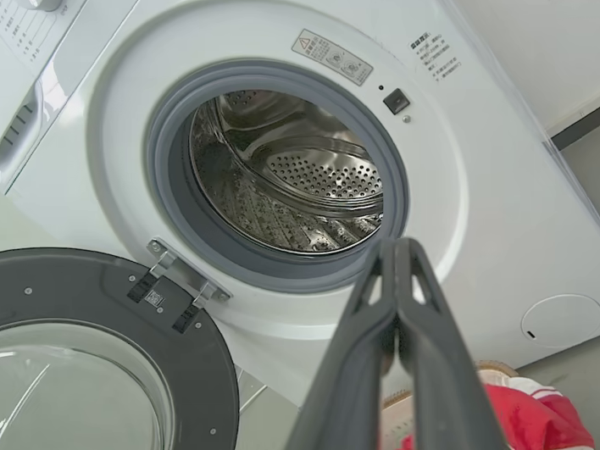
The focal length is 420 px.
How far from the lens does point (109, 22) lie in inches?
18.64

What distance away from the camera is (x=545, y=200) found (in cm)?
44.1

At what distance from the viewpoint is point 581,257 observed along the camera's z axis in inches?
18.56

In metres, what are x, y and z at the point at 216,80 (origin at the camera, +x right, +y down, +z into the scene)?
(-0.089, -0.158, 0.488)

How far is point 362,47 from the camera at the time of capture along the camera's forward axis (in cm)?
42.2

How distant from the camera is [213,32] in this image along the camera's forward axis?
45.8 centimetres

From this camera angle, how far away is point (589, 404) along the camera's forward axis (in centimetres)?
51.6

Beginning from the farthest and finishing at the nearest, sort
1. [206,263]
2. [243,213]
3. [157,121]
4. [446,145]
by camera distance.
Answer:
[243,213] > [206,263] > [157,121] > [446,145]

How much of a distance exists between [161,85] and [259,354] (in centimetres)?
44.5

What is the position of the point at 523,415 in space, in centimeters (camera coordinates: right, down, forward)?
(21.8, 19.1, 38.0)

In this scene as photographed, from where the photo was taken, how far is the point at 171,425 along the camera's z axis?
0.608 m

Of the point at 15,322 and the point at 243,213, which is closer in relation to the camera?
the point at 15,322

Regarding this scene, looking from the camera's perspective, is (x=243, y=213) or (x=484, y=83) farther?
(x=243, y=213)

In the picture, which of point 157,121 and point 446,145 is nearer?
point 446,145

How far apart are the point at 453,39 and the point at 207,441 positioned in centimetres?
61.2

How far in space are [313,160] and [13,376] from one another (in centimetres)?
61.8

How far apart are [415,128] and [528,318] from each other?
1.062 ft

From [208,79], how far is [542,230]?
423 millimetres

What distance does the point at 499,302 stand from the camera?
54.3 cm

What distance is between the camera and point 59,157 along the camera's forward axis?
592 mm

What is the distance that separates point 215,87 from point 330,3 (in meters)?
0.163

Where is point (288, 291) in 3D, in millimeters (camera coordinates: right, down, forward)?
(-17, 101, 663)

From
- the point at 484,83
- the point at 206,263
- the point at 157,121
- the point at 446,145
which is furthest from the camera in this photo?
the point at 206,263
